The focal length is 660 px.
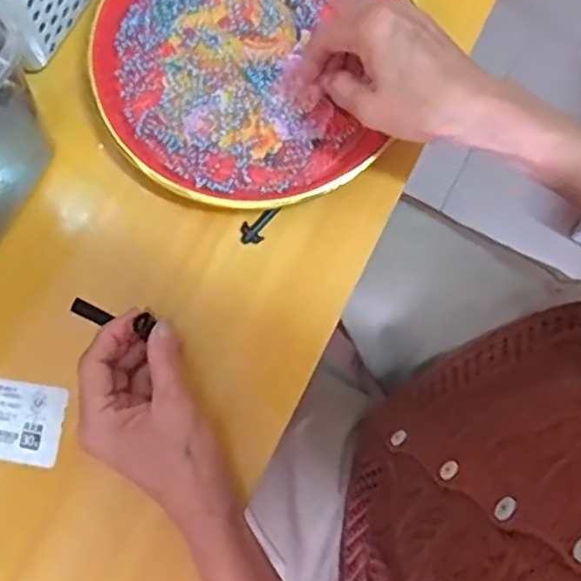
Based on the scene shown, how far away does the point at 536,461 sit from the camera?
1.092 feet

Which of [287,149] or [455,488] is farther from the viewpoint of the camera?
[287,149]

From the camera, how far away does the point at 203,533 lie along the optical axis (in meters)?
0.37

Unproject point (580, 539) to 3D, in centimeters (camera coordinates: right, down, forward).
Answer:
(11.0, 9.5, 27.3)

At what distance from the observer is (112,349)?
38.3 centimetres

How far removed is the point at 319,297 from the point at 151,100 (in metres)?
0.18

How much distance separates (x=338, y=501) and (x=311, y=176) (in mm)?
226

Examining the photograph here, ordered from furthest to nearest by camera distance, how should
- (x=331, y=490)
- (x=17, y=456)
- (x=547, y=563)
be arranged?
(x=331, y=490) → (x=17, y=456) → (x=547, y=563)

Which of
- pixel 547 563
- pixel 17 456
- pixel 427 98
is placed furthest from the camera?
pixel 17 456

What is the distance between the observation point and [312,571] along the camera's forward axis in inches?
19.05

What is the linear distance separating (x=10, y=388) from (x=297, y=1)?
1.090ft

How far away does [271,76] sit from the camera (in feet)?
1.50

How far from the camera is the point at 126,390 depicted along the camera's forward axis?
404mm

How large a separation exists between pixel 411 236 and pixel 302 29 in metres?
0.17

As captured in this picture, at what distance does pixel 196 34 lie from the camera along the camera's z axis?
45.8 cm

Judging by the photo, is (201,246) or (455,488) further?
(201,246)

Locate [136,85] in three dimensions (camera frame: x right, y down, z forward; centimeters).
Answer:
(-10.9, -14.4, 45.2)

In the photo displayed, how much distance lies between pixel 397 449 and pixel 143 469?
172 mm

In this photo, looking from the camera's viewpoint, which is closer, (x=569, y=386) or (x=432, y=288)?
(x=569, y=386)

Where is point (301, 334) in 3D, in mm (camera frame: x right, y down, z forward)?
(6, 28, 446)

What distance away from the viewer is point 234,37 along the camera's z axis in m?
0.46

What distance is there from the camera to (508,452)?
357mm

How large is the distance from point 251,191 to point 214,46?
11.2 cm
